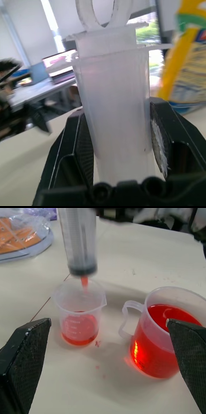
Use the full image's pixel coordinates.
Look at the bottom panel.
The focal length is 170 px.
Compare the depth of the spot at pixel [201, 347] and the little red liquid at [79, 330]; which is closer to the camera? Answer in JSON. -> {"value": "spot at pixel [201, 347]"}
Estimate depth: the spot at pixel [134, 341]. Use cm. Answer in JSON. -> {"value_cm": 25.6}
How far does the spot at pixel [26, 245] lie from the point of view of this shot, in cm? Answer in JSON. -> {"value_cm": 42.7}
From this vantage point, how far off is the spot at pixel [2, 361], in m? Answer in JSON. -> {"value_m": 0.058}
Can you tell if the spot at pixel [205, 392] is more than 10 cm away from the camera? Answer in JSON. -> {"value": false}
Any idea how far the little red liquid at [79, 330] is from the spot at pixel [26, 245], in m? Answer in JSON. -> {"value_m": 0.307}
